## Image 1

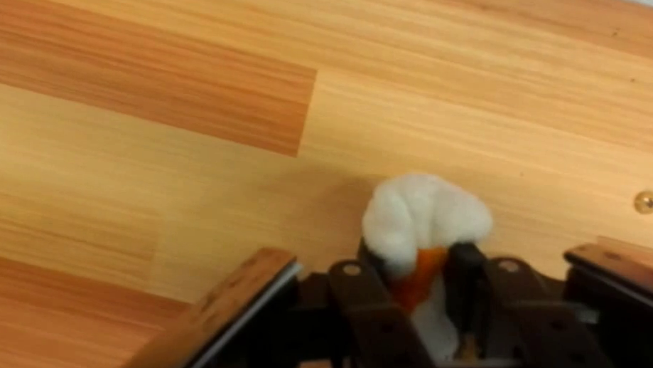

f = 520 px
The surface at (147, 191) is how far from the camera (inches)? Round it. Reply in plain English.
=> Looks like 8 inches.
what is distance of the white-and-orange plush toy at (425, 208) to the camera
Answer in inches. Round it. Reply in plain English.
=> 6 inches, roughly.
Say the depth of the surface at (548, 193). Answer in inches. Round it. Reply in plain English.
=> Maybe 7 inches.
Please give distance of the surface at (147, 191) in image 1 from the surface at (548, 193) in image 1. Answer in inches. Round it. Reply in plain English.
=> It comes to 6 inches.
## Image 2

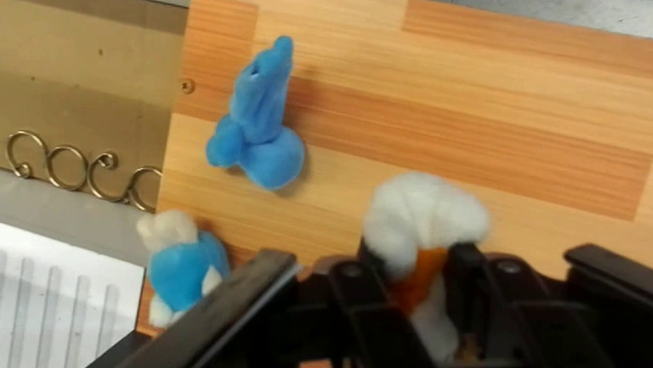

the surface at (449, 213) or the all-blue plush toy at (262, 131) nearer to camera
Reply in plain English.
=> Closer: the surface at (449, 213)
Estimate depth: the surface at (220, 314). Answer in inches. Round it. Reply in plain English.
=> 4 inches.
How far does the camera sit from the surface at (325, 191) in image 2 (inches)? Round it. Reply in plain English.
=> Depth: 11 inches.
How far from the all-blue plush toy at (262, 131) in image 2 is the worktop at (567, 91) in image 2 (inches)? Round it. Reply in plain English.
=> My estimate is 5 inches.
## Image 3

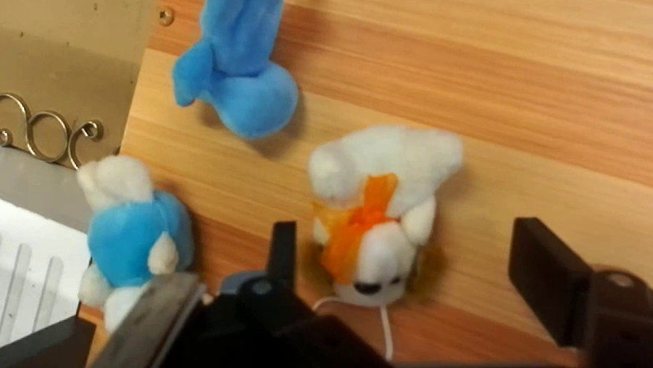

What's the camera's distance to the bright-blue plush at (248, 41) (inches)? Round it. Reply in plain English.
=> Roughly 7 inches.
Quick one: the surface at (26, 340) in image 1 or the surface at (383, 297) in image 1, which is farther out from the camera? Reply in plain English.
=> The surface at (26, 340) in image 1.
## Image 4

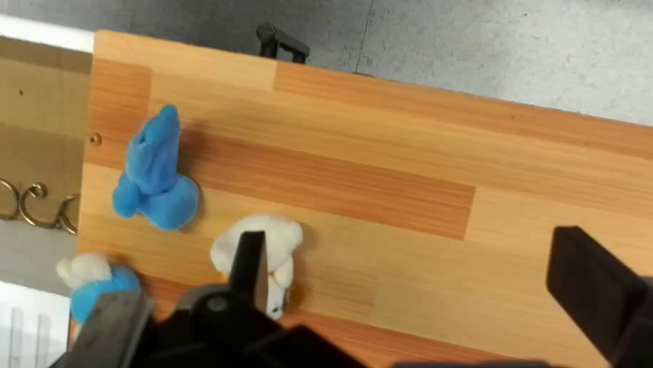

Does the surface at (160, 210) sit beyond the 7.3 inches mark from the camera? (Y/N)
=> Y
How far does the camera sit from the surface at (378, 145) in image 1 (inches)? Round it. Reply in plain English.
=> Somewhere near 7 inches.
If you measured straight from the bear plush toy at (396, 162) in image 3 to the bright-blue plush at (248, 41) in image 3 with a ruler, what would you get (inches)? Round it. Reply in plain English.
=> Just about 3 inches.
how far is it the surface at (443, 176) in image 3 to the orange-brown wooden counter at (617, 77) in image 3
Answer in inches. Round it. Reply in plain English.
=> ~3 inches
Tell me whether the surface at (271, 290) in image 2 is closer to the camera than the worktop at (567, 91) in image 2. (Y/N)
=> Y
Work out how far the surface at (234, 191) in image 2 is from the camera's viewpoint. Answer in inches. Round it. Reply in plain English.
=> Close to 11 inches.
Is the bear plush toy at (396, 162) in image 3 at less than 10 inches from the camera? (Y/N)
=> Y
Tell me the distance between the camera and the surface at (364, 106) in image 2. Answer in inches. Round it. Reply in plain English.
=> 10 inches or so.
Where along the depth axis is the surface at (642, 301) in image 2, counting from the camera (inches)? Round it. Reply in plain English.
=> Looks like 4 inches.
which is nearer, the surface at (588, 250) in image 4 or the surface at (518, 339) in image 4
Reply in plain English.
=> The surface at (588, 250) in image 4 sits closer.
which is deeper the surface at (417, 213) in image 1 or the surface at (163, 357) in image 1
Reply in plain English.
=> Farther: the surface at (417, 213) in image 1
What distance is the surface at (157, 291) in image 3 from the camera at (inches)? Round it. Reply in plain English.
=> 5 inches.
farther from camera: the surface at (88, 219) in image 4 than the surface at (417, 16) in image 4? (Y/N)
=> N
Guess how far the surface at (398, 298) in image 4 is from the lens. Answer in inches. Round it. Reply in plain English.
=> Looks like 12 inches.
